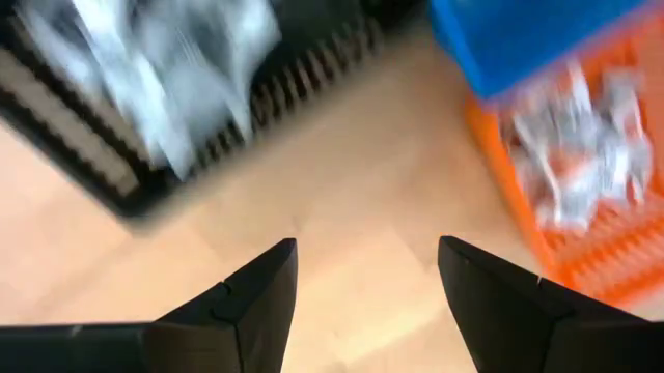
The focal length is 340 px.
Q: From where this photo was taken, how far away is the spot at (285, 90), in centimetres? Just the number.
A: 17.5
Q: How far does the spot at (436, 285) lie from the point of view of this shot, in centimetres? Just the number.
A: 24.8
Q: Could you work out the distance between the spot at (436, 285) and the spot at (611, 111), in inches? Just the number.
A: 6.0
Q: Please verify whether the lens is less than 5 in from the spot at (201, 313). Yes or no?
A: yes
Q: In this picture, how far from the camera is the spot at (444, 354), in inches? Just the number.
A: 11.2
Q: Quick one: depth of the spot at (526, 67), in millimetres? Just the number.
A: 129
